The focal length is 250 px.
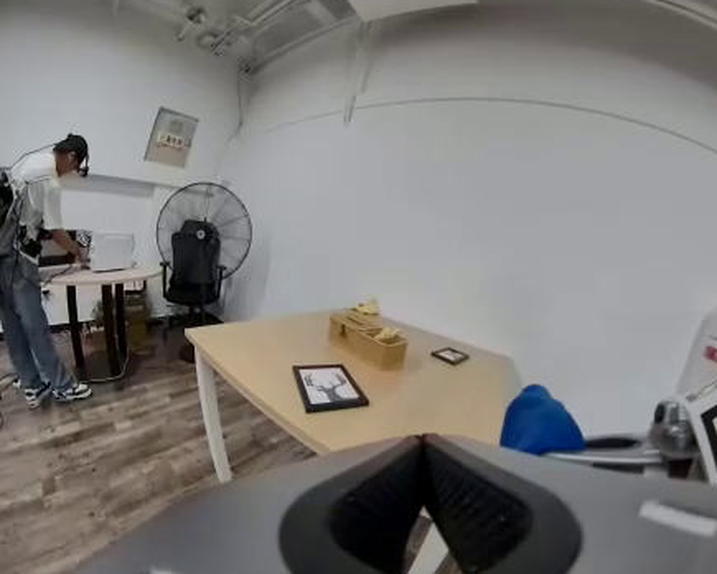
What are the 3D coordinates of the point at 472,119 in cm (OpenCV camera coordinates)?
(58.9, -96.7, 118.5)

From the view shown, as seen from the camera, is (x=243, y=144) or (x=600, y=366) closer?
(x=600, y=366)

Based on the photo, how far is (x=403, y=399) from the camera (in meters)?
0.591

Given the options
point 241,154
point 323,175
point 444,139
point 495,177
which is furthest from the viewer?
point 241,154

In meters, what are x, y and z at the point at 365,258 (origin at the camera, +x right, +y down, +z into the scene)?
(0.039, -0.184, 1.591)

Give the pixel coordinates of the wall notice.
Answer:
(172, 139)

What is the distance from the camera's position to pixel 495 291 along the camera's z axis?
3.606 ft

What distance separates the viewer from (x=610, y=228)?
30.27 inches

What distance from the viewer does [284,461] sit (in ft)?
3.644

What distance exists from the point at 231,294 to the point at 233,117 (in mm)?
2078

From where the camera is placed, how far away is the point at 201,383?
0.821m

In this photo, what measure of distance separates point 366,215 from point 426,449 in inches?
62.77

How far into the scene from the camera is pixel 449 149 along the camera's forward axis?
4.150ft

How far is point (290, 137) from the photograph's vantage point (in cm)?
213.4

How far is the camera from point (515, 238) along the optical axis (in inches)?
41.23

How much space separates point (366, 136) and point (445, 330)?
1397 millimetres

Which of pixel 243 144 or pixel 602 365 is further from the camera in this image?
pixel 243 144

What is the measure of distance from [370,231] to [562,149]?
117.5 centimetres
